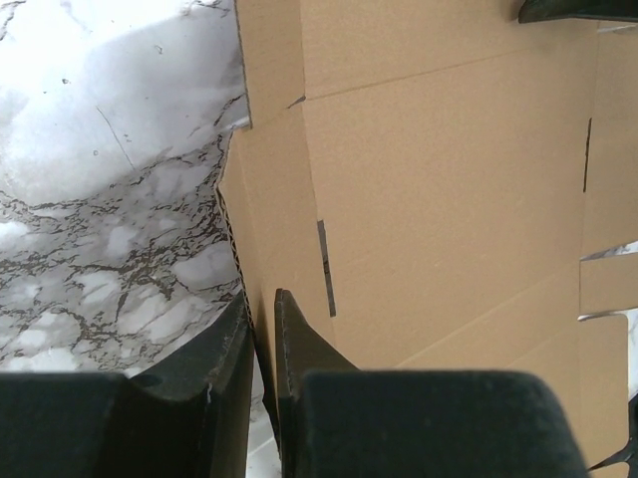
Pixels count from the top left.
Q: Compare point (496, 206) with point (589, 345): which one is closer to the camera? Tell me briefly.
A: The nearer one is point (496, 206).
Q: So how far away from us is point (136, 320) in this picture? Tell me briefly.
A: Close to 209 millimeters.
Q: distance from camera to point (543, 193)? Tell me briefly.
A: I'd say 333 millimeters.
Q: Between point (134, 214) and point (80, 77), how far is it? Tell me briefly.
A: About 64 millimeters.
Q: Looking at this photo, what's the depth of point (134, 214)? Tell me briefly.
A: About 200 millimeters.
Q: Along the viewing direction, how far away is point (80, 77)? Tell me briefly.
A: About 180 millimeters from the camera.
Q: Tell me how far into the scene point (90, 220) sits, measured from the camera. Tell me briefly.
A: It's 191 millimeters away.
